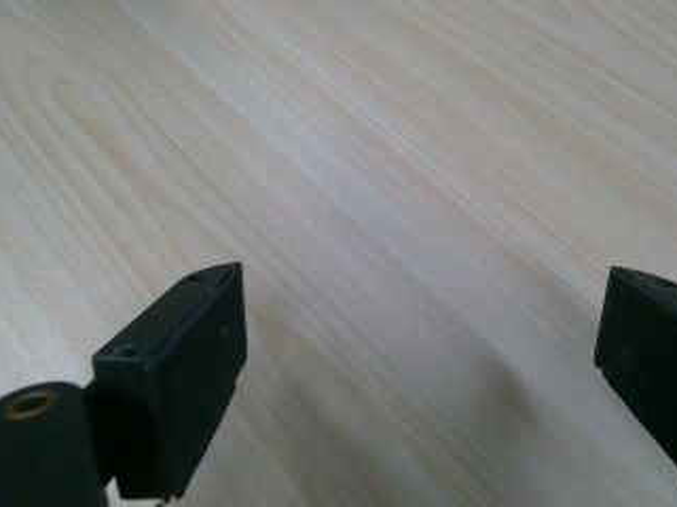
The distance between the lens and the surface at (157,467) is 65 mm.
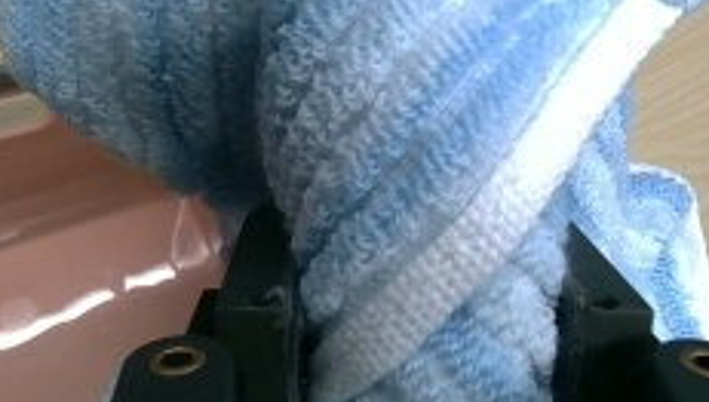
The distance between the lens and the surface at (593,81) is 76 mm.
